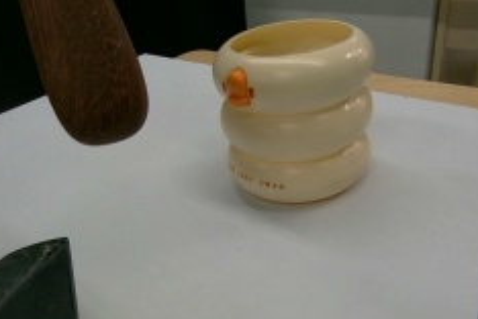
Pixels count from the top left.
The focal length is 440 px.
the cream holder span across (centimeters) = 9.5
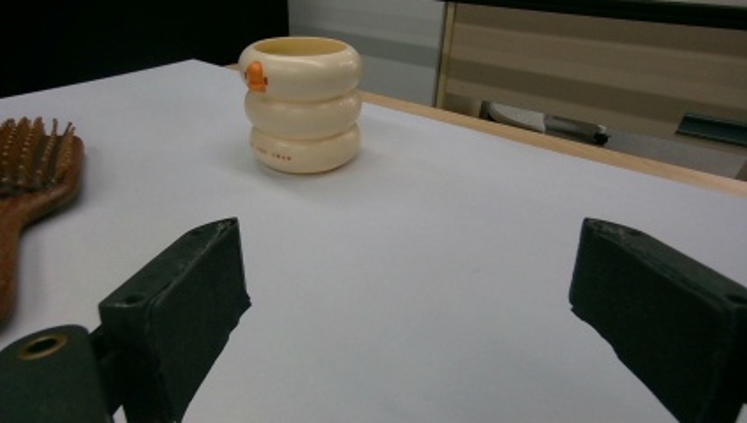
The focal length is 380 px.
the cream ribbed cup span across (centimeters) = 9.5
